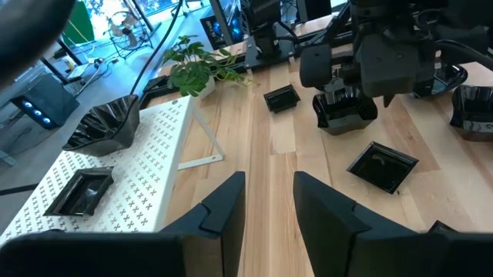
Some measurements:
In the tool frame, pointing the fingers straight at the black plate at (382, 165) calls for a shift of 16.8cm to the right and 8.8cm down.
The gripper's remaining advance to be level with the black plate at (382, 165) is 20.3cm.
